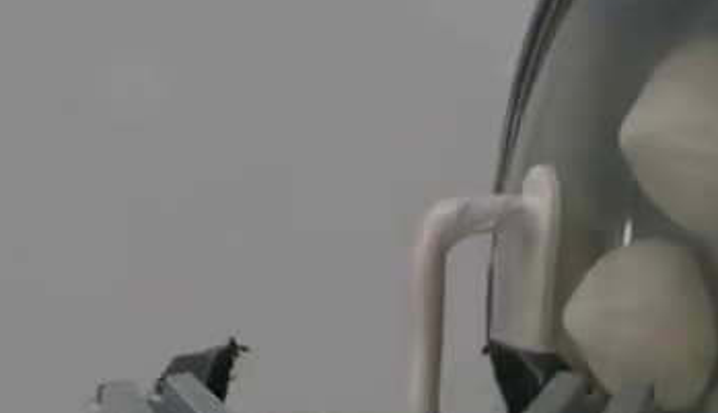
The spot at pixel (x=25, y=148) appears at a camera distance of 54.4 cm.
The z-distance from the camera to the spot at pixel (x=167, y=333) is 54.6 cm.
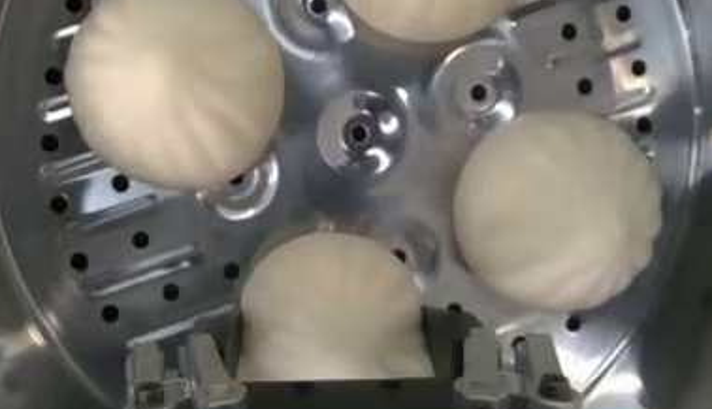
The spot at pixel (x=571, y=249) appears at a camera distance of 20.8 cm.
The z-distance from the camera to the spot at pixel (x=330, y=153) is 22.8 cm.
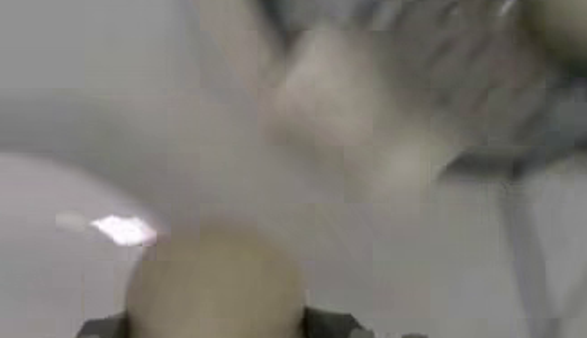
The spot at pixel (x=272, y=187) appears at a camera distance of 44.5 cm.
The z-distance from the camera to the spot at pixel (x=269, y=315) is 23.0 cm.
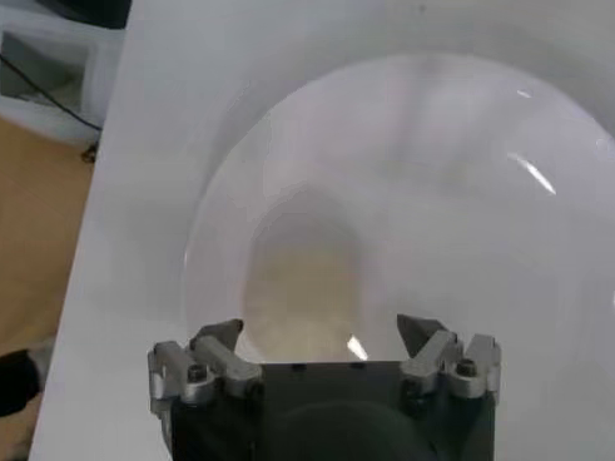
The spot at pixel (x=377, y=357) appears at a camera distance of 28.6 cm.
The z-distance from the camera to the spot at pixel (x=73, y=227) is 104.8 cm.
